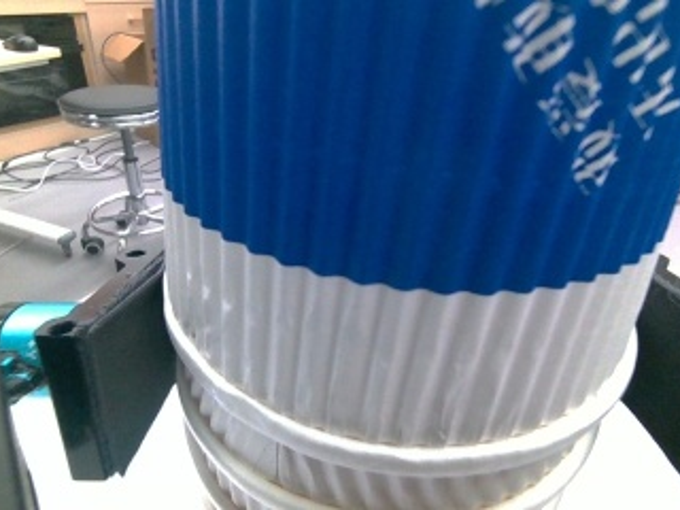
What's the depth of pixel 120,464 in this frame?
6.8 cm
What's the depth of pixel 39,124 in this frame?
227.6 cm
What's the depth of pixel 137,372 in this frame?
7.2 cm
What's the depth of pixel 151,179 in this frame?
201.6 cm
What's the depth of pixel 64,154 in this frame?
229.6 cm
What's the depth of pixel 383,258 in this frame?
4.1 cm
